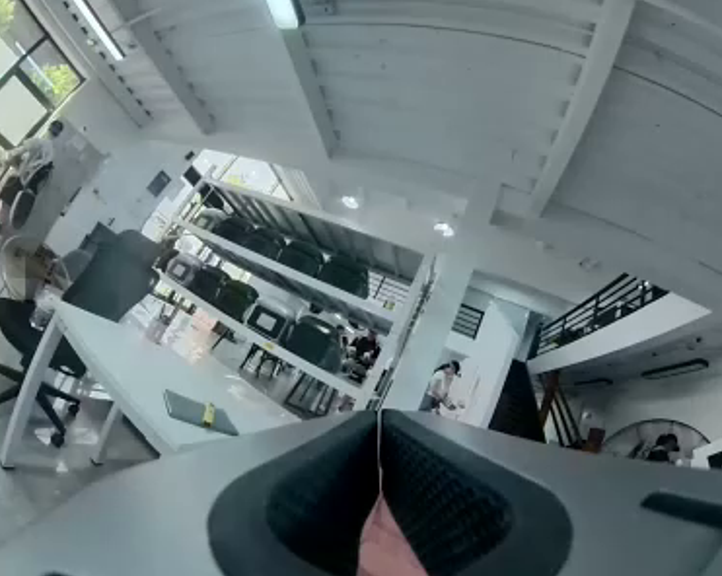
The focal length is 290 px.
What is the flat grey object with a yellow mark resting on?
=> It is resting on the white table.
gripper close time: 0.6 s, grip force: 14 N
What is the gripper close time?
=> 0.6 s
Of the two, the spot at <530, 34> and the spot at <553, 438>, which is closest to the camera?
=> the spot at <530, 34>
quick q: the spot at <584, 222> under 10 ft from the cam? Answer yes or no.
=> yes
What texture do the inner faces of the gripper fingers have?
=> They are black with a ridged, grid-like texture.
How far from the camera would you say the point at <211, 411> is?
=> 2.9 ft
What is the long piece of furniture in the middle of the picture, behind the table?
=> It is a white shelving rack filled with dark seats or chairs.
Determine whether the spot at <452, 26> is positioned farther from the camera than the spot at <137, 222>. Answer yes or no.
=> no
